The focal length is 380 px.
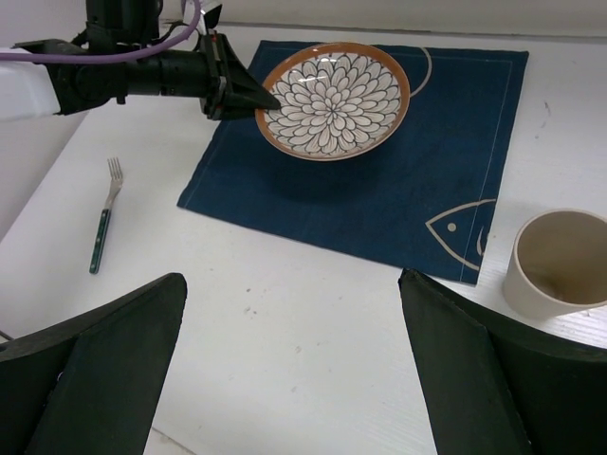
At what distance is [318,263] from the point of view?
19.83 inches

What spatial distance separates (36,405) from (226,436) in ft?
1.44

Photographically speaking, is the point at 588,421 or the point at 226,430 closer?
the point at 588,421

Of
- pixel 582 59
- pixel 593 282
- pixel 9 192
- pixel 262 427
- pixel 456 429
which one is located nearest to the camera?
pixel 456 429

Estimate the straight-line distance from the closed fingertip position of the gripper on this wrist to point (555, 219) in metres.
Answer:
0.29

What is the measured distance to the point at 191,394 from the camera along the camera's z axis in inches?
18.92

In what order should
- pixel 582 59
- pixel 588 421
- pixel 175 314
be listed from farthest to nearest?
pixel 582 59 → pixel 175 314 → pixel 588 421

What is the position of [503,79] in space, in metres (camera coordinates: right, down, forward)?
(0.286, -0.218, 0.536)

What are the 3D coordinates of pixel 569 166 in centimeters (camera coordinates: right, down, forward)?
(32.8, -7.9, 46.0)

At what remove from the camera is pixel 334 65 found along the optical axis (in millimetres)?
541

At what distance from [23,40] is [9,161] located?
0.22m

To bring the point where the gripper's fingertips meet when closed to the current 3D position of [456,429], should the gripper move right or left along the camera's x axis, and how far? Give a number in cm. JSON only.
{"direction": "right", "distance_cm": 4.4}

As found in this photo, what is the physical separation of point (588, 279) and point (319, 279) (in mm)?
289

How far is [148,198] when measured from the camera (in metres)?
0.64

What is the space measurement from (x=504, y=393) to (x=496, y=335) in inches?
0.50

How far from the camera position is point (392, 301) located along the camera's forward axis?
456 millimetres

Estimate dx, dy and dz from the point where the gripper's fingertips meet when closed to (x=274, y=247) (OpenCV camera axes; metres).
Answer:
(-0.038, 0.006, 0.382)

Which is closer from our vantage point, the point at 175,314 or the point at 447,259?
the point at 175,314

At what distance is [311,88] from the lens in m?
0.54

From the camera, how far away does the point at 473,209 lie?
47.2 cm

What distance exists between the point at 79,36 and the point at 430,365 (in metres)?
0.48

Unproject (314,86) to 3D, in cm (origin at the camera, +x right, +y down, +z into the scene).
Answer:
(1.3, -20.9, 54.4)

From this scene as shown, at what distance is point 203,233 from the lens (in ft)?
1.89

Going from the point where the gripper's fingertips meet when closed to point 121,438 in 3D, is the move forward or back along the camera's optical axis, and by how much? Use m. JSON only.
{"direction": "back", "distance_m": 0.051}

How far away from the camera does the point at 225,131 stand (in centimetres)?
64.6

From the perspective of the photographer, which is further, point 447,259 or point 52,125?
point 52,125

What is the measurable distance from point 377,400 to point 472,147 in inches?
13.70
